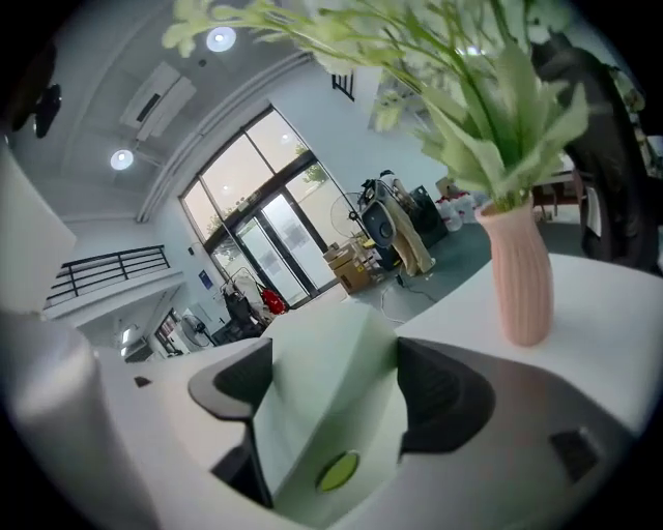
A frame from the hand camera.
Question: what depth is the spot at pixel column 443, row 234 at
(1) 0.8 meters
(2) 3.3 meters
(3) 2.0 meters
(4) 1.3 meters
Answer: 3

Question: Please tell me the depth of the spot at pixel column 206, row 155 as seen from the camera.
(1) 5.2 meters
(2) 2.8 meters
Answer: 2

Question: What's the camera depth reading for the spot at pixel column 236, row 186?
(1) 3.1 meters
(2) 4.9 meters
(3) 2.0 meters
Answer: 1

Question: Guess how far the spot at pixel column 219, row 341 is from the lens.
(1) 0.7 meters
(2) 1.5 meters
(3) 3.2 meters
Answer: 3

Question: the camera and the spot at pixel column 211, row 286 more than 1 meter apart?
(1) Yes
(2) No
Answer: 1

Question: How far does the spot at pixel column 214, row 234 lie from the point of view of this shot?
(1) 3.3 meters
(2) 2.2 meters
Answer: 1

